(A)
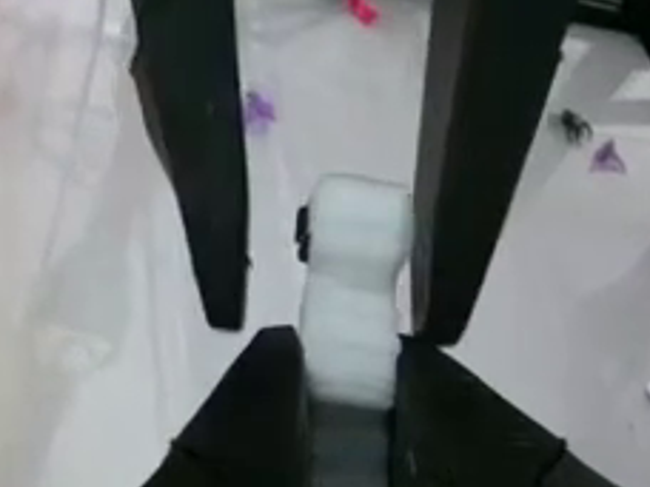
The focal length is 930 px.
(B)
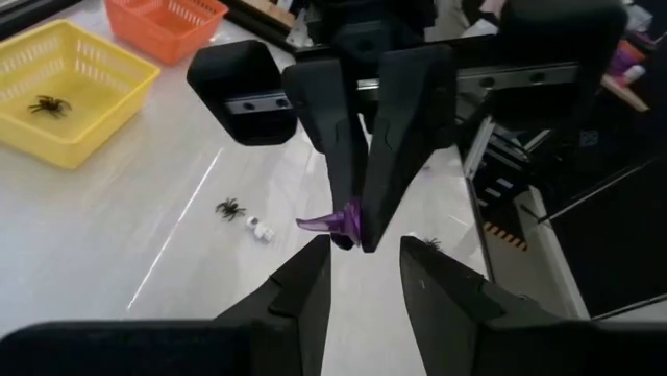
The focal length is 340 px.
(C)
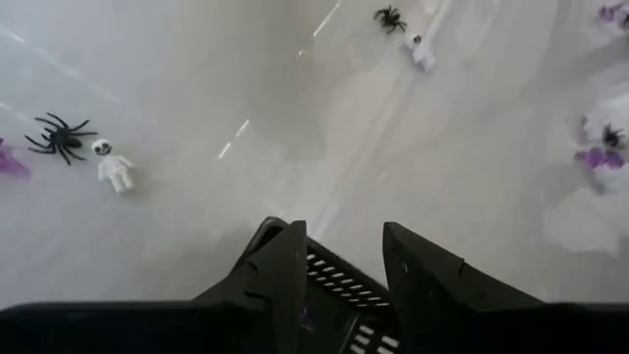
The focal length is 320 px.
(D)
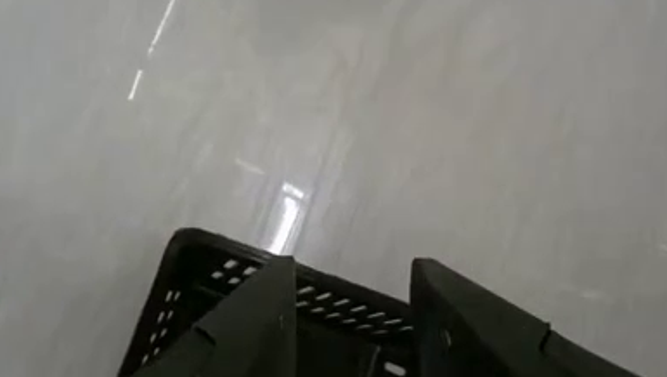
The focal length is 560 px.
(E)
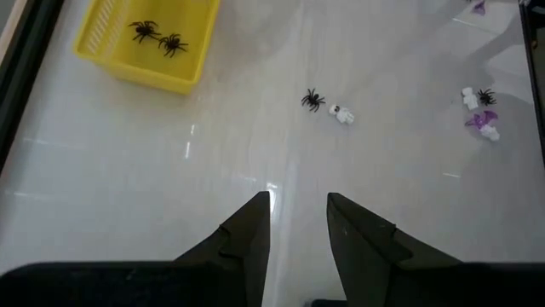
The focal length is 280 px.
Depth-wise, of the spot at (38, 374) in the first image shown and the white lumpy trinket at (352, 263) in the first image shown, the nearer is the white lumpy trinket at (352, 263) in the first image shown.
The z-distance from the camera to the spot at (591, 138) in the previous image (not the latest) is 11.4 in.
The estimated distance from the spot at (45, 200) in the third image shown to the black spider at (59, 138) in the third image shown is 1.5 in.
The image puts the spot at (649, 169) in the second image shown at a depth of 78.3 in.
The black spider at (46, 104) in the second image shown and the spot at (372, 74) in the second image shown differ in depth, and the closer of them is the spot at (372, 74) in the second image shown.
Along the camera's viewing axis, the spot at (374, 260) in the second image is 17.6 in out.
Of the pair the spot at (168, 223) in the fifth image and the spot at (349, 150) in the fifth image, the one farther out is the spot at (349, 150) in the fifth image.
